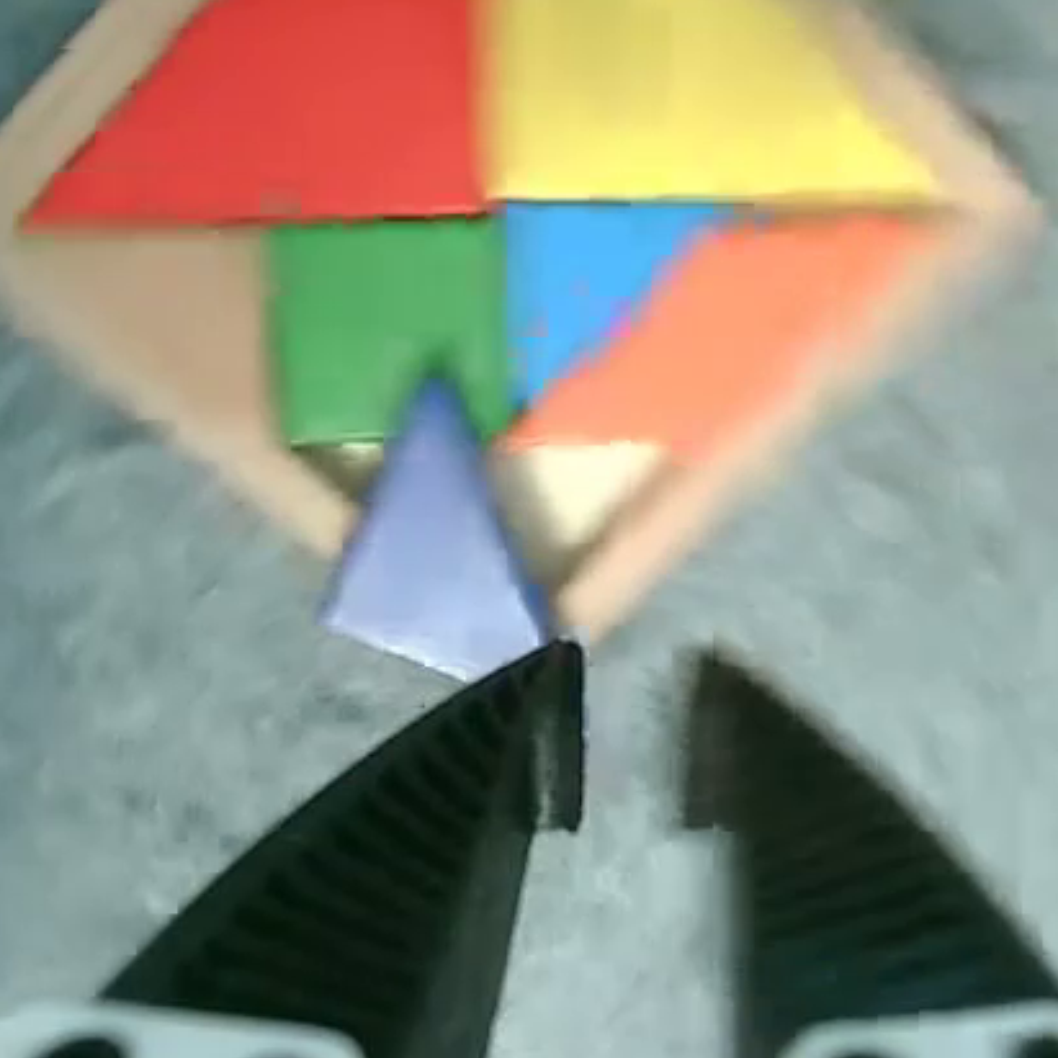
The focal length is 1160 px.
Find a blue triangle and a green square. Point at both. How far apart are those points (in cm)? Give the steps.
Blue triangle: at (433, 588), depth ~ 19.1 cm
Green square: at (382, 305), depth ~ 17.9 cm
Difference across the image ~ 4.5 cm
Depth difference = 19.1 - 17.9 = 1.2 cm
Straight-line distance = sqrt(difference across the image**2 + depth difference**2) = sqrt(4.5**2 + 1.2**2) = 4.7 cm
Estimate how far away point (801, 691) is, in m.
0.220
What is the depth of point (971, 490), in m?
0.210
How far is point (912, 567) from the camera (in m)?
0.214
